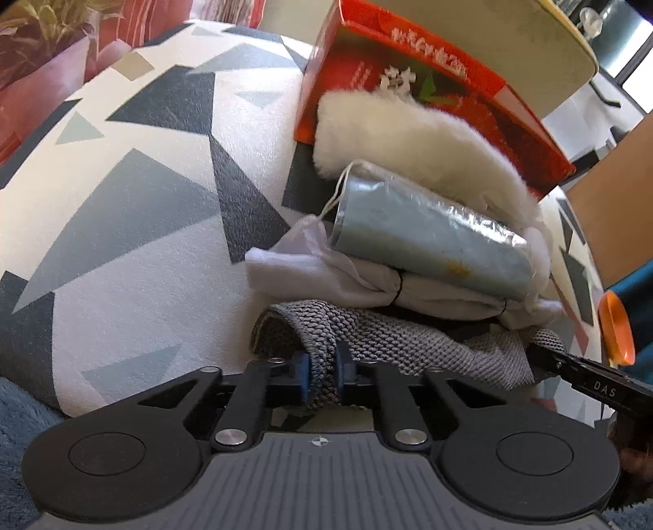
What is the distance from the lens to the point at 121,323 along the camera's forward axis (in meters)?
0.152

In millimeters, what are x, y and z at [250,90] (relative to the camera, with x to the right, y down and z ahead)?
(-81, -213, 299)

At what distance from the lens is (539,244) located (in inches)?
9.05

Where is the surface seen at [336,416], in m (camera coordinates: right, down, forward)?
(0.009, 0.087, 0.174)

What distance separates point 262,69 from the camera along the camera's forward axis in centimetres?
33.4

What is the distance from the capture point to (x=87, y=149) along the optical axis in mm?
192

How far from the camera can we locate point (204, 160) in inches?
9.01

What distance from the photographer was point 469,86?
0.203 m

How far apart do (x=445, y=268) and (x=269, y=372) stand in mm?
140

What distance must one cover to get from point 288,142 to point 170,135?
11.3cm

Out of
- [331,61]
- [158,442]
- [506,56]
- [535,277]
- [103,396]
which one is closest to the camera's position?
[158,442]

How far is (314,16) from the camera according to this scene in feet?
3.892

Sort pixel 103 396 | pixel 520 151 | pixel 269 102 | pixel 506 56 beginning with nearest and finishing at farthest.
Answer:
pixel 103 396, pixel 520 151, pixel 269 102, pixel 506 56

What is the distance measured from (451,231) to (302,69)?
336mm

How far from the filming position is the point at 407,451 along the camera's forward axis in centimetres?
5.6

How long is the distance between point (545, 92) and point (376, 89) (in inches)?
18.62

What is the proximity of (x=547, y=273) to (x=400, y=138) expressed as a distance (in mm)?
183

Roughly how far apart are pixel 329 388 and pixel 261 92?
0.321 meters

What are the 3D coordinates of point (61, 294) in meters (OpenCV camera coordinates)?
(-0.165, 0.012, 0.141)

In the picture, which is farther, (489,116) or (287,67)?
(287,67)

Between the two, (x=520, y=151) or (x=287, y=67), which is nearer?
(x=520, y=151)

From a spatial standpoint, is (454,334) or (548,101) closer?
(454,334)

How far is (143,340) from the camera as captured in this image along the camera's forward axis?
15.3 cm
